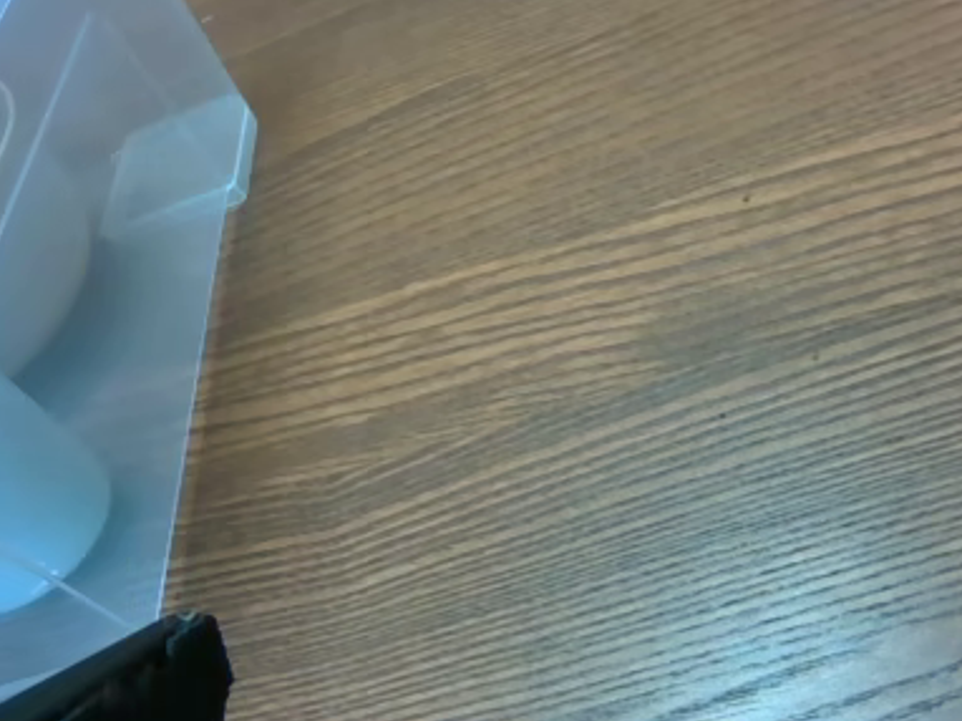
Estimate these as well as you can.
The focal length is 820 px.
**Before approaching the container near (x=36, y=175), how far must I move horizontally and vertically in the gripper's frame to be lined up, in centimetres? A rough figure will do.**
Left: 17 cm / up: 2 cm

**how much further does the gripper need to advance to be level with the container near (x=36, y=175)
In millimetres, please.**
166 mm

